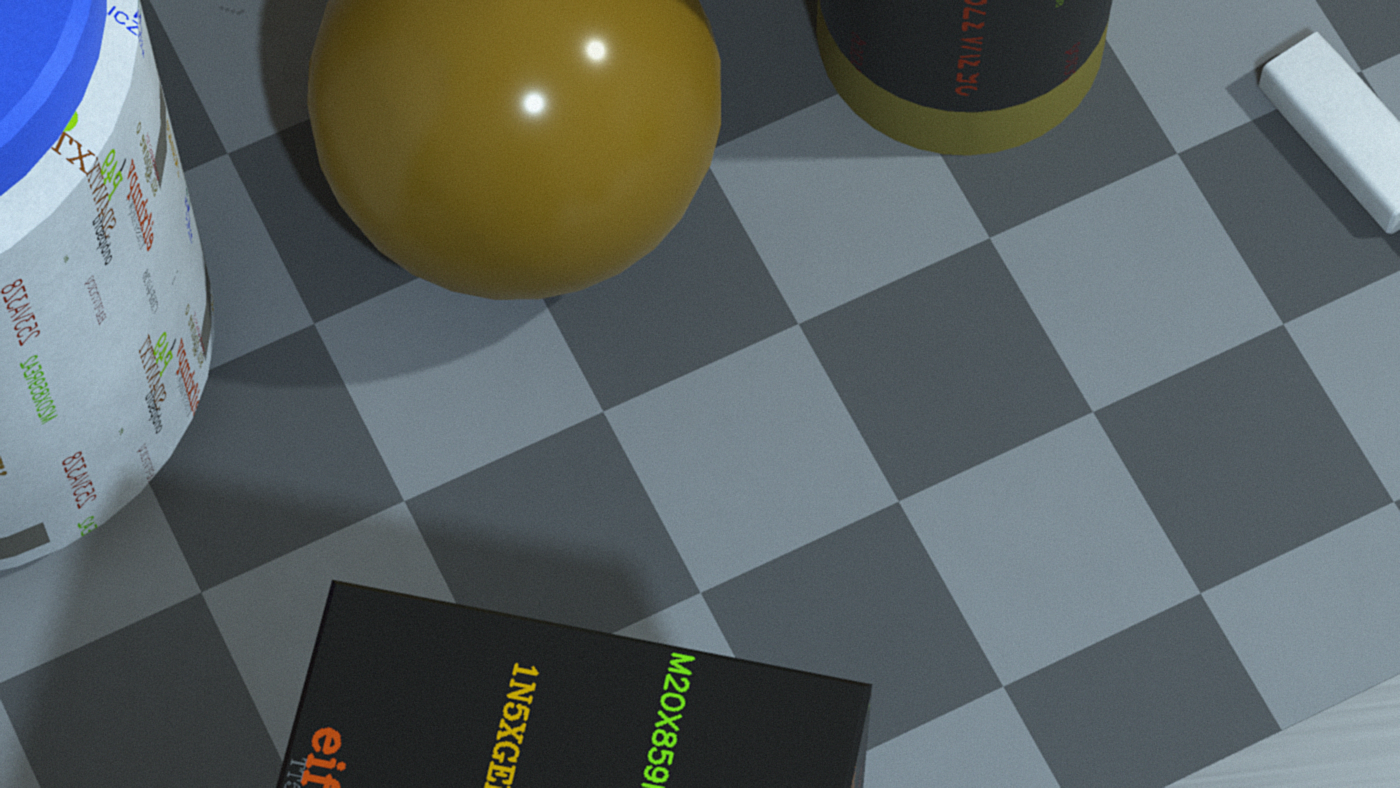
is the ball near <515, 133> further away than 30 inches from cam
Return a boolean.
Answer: False
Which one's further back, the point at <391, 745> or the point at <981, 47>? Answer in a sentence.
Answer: It's the point at <981, 47>.
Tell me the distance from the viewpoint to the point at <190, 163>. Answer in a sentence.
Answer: The depth is 27.2 inches.
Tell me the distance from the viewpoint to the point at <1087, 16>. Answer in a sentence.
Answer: It's about 26.2 inches away.
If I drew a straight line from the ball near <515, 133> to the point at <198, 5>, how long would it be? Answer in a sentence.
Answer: It's about 4.0 inches.
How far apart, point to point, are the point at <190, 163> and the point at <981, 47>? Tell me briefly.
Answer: 5.4 inches or so.
